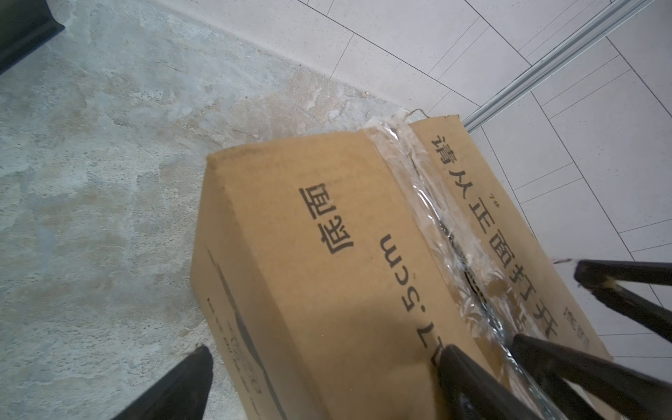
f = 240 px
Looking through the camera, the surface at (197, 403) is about 82 mm away.
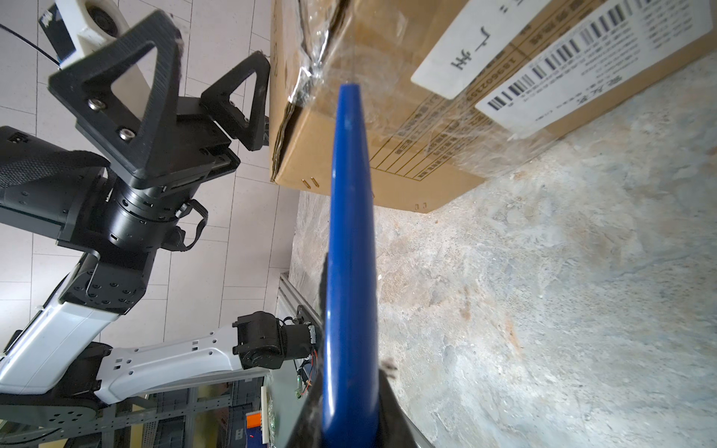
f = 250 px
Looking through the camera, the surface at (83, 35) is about 178 mm away.
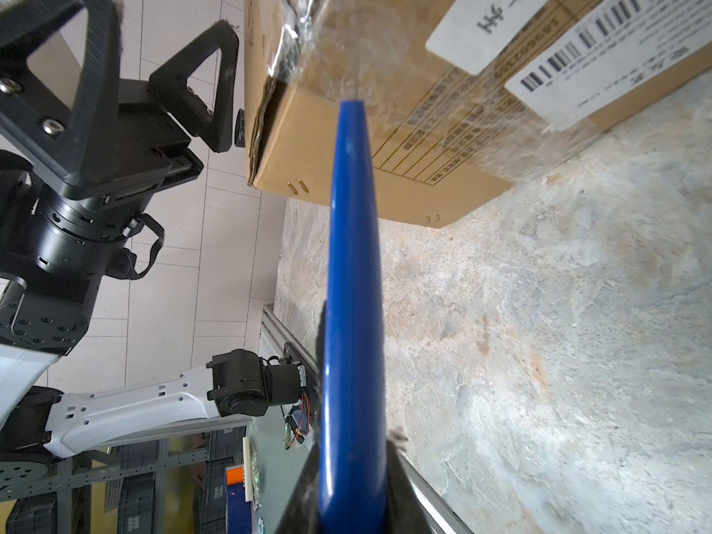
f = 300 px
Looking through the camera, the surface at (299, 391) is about 486 mm away.
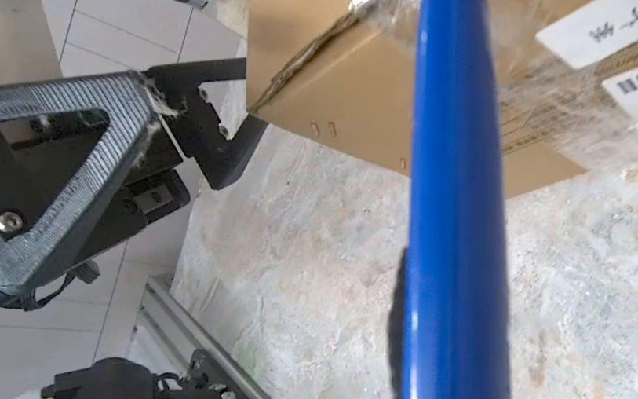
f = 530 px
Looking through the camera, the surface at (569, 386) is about 273 mm away.
